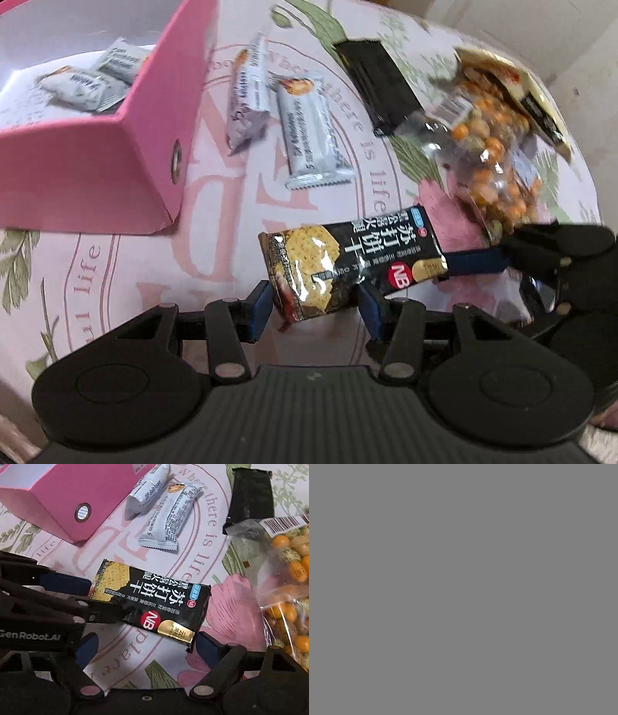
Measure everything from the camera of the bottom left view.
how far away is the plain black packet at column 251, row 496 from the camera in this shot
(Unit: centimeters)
It's about 19.3 centimeters away.
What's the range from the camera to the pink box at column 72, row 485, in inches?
That's 6.9 inches.
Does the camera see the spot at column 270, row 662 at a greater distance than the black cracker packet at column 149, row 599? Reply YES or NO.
NO.
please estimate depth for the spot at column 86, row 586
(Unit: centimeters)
Depth: 19.3 centimeters.
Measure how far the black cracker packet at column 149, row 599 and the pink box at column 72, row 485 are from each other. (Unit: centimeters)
approx 15.0 centimeters
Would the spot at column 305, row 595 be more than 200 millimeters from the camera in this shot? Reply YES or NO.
NO.
